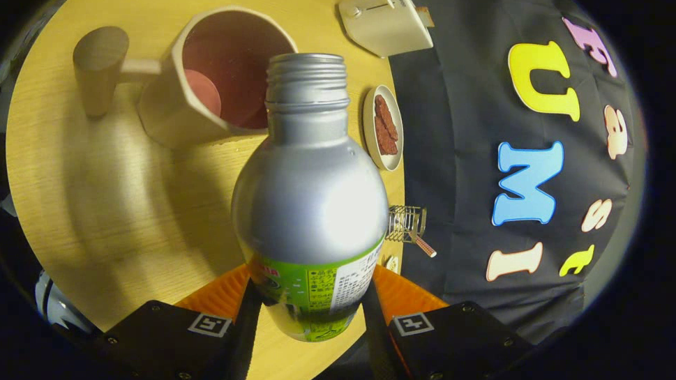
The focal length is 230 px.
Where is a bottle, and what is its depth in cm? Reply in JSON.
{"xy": [309, 192], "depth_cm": 7.0}
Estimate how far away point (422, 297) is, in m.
0.091
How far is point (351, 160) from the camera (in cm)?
7.8
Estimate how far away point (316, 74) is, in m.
0.067
